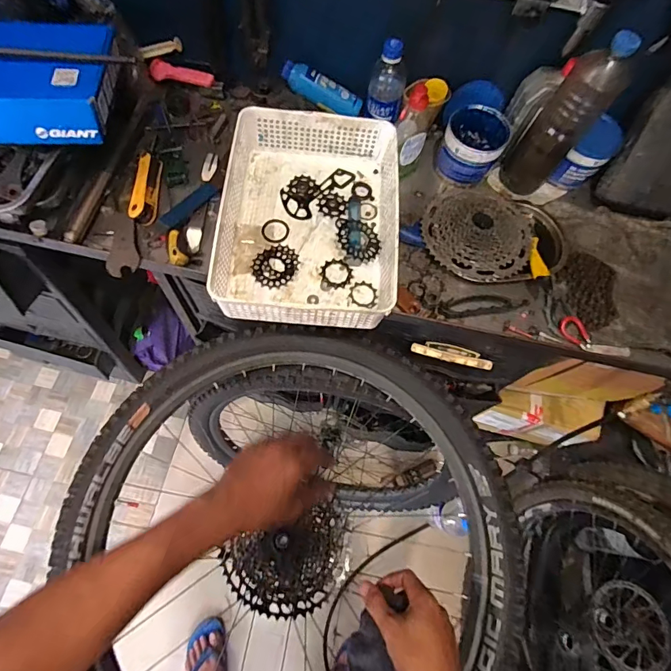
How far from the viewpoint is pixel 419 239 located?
0.683m

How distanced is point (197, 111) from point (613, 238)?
0.787 metres

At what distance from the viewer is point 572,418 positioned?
1.070 m

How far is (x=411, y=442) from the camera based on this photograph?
1.208 m

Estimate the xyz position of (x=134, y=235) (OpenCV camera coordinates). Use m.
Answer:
(-0.318, -0.159, 0.651)

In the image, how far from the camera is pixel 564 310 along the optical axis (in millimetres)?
674

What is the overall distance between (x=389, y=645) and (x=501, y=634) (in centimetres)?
20.4

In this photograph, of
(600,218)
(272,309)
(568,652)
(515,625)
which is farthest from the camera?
(568,652)

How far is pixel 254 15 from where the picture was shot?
664 millimetres

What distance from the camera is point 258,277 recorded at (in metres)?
0.626

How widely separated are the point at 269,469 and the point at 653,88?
803mm

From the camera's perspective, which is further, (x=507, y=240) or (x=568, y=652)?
(x=568, y=652)

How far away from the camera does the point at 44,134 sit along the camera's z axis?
56.1 centimetres

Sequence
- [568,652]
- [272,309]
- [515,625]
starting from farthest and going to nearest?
[568,652] > [515,625] > [272,309]

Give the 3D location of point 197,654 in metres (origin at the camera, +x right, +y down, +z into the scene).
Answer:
(-0.362, 0.823, 1.129)

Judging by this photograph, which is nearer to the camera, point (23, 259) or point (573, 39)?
point (573, 39)

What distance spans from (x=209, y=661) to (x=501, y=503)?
0.943m

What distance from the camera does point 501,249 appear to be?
2.180 ft

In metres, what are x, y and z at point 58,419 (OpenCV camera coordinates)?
(-0.892, 0.267, 1.345)

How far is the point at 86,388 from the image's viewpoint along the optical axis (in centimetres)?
140.0

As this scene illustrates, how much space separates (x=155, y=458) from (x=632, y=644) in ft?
4.216

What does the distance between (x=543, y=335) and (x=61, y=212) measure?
0.791m

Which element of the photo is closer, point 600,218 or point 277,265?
point 277,265
